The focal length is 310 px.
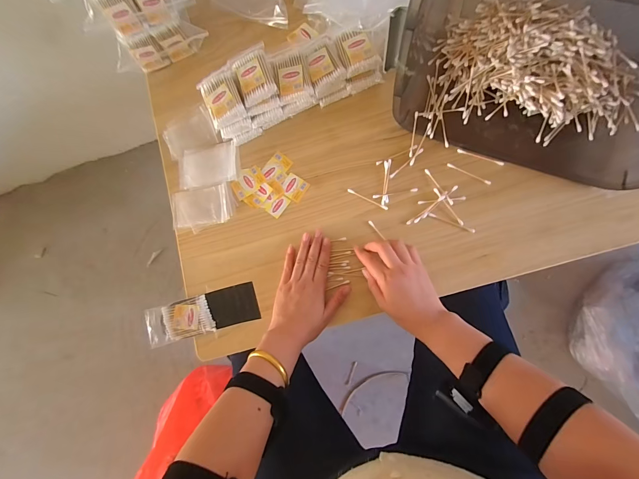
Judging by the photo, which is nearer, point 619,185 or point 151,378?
point 619,185

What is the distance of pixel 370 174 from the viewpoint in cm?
50.4

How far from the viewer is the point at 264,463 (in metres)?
0.46

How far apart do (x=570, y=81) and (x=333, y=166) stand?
0.35m

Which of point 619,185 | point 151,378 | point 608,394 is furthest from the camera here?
point 151,378

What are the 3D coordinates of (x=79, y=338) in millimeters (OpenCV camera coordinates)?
(-802, 331, 1019)

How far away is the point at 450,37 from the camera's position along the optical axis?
0.50m

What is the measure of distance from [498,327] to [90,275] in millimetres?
1216

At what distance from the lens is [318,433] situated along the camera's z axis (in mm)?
496

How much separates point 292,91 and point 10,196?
1205 mm

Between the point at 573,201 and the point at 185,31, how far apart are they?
0.70 m

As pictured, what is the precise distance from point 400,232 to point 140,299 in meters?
1.00

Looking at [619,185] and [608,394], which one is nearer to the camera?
[619,185]

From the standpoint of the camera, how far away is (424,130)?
49.0cm

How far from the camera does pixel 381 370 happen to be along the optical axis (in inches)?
35.47

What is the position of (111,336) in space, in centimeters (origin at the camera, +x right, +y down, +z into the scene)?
(-70.8, 32.8, 103.8)

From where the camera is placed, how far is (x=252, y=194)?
52.9 centimetres

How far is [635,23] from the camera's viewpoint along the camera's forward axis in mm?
427

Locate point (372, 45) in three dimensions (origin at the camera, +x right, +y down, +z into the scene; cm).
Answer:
(8.2, -30.0, 47.2)

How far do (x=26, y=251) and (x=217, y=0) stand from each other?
3.455ft

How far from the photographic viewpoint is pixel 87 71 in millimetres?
1010

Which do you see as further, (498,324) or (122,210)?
(122,210)

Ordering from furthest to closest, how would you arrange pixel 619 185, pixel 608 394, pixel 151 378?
pixel 151 378
pixel 608 394
pixel 619 185
